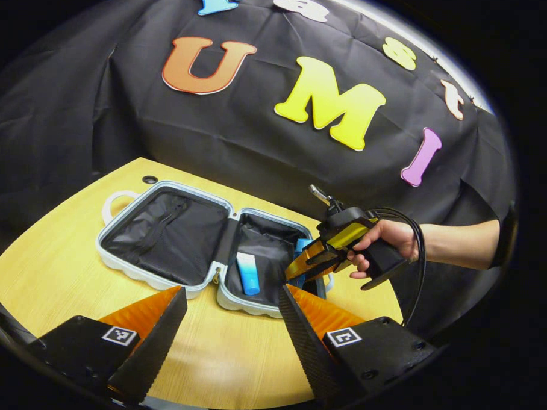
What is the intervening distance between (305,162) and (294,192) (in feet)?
0.45

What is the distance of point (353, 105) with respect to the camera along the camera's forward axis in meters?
0.54

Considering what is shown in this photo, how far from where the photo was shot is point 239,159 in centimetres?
62.9

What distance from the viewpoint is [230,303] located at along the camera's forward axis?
268 mm

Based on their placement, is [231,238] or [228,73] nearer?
[231,238]

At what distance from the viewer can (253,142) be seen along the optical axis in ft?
1.97

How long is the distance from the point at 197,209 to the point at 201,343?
1.140ft

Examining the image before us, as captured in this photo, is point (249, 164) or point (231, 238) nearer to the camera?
point (231, 238)

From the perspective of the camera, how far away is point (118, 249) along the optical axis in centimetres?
23.6

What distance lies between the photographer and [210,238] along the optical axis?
0.38 meters

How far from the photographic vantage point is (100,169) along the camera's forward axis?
0.55 meters

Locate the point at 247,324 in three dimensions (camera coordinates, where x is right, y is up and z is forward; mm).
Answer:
(-37, -248, 284)

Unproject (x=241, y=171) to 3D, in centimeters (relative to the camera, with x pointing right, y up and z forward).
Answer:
(-11.1, 13.5, 65.5)

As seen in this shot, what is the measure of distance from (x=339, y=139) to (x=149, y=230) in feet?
2.08

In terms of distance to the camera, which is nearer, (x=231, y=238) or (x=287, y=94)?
(x=231, y=238)

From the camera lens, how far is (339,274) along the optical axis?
0.54 meters

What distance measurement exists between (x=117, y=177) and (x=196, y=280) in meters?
0.48
